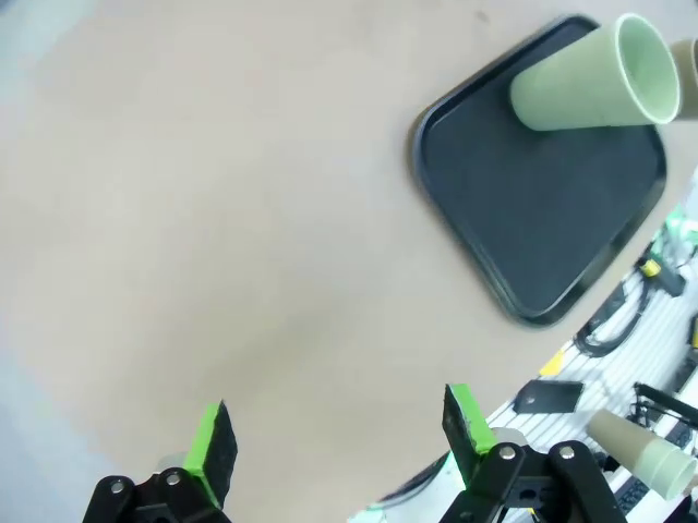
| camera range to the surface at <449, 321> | 362 mm |
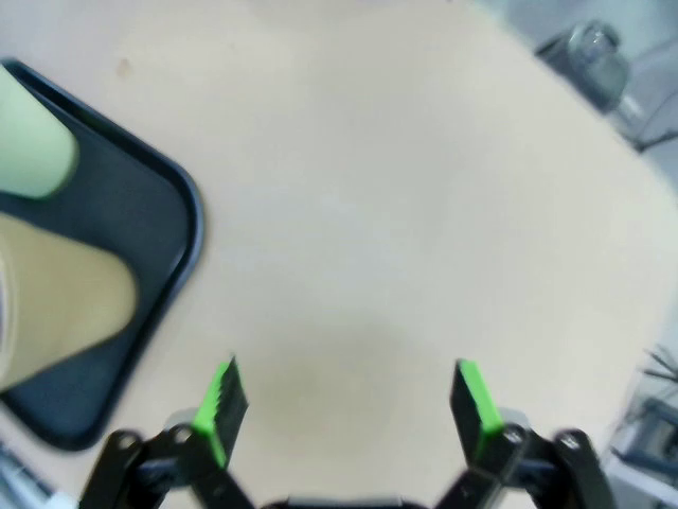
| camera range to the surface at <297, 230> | 274 mm |
